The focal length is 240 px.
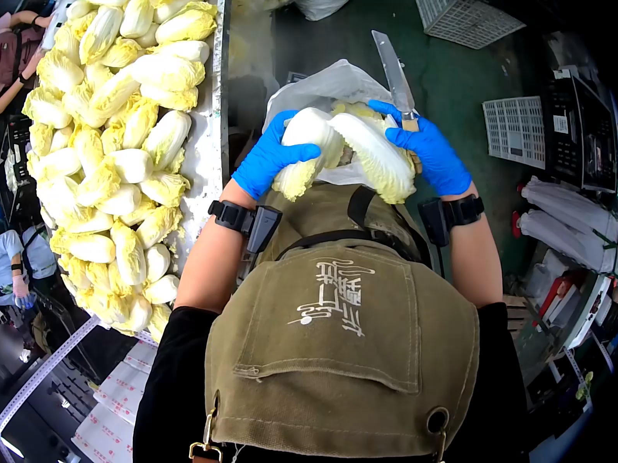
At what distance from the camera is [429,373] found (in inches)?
5.57

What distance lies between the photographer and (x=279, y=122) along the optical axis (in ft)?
1.042

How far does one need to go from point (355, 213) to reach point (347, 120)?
0.134 m

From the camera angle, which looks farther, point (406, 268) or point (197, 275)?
point (197, 275)

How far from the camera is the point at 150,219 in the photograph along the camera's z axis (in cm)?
46.3

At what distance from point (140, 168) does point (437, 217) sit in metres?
0.538

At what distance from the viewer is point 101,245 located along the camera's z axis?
1.398ft

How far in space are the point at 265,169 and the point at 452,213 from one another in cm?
27.0

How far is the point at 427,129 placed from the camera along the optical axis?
11.02 inches

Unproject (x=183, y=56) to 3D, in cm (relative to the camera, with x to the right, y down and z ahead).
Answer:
(-22.8, -34.6, 31.9)

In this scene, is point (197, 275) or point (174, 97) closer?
point (197, 275)

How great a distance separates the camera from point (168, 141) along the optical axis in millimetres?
408

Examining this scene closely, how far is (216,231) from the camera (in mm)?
313

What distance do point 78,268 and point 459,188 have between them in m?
0.857

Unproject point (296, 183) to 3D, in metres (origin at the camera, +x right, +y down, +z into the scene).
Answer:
(-0.018, -0.069, 0.337)

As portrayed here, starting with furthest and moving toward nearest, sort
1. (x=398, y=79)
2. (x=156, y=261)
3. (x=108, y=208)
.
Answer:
1. (x=156, y=261)
2. (x=108, y=208)
3. (x=398, y=79)

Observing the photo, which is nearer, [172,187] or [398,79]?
[398,79]

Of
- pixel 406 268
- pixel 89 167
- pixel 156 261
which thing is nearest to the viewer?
pixel 406 268

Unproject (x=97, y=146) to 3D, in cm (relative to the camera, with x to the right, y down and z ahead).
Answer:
(-47.5, -20.3, 35.4)

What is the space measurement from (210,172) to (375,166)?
0.359m

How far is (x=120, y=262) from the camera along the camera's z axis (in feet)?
1.449

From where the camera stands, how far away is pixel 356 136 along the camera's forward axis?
0.277 m

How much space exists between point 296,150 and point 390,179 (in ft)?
0.411
